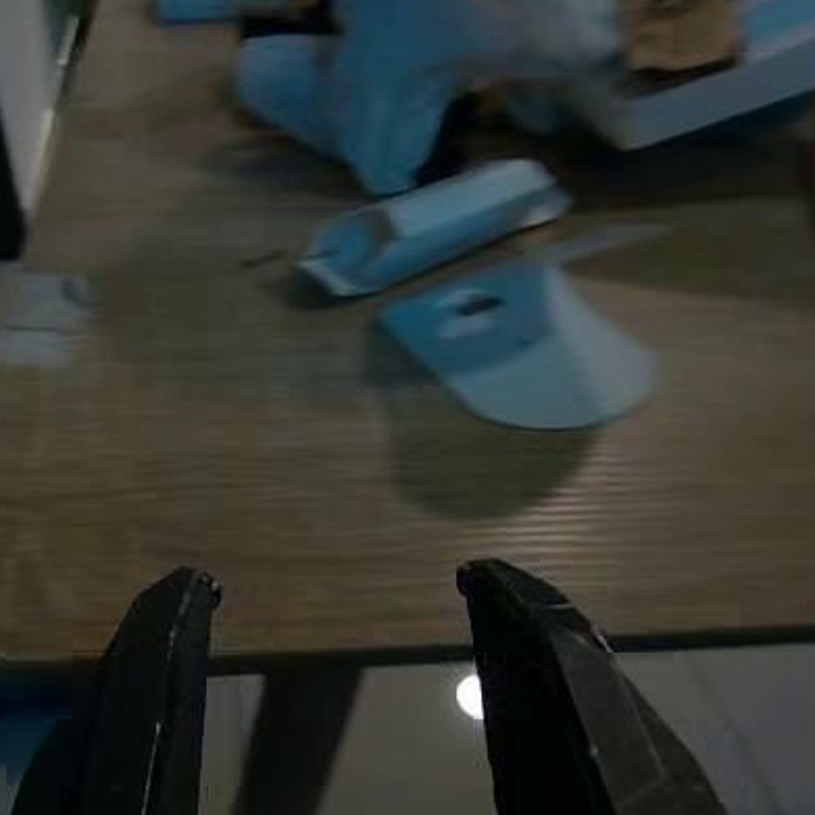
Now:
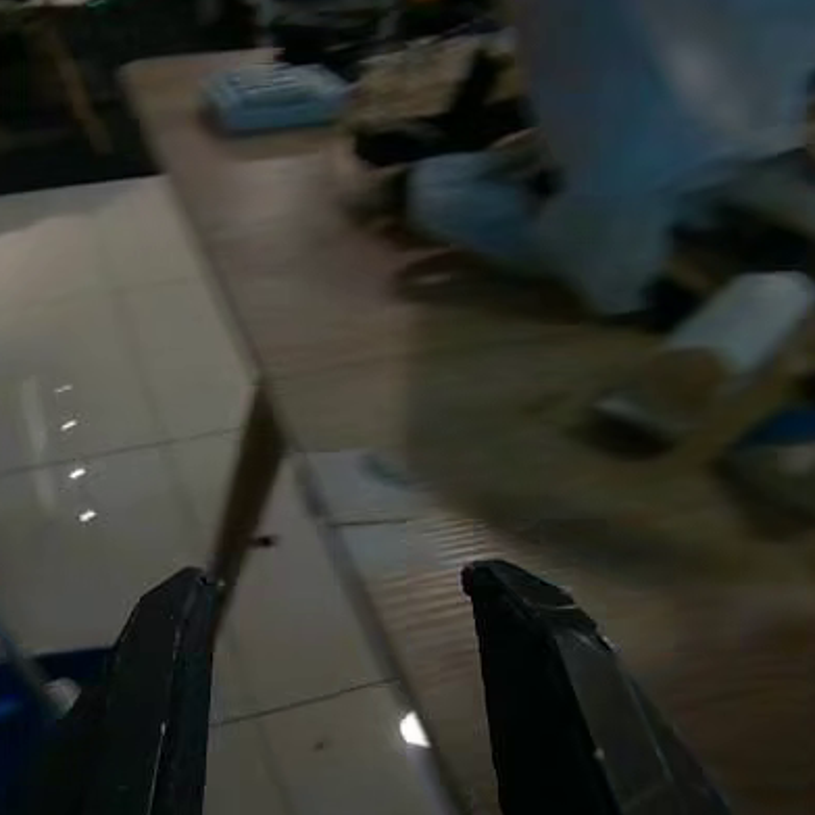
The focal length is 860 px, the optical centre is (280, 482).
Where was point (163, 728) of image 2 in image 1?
on the gripper
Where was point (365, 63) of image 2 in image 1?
out of view
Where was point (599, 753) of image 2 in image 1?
on the gripper
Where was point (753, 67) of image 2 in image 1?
out of view
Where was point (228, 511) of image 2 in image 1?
hidden
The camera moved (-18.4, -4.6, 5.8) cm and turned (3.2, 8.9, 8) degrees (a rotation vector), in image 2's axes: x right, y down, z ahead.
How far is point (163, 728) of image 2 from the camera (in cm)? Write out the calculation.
In image 1: it moves with the camera, so can't triangulate
Depth by eye: about 7.4 cm
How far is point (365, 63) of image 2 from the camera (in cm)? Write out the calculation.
In image 1: out of view, so can't triangulate
Depth by eye: about 55.8 cm
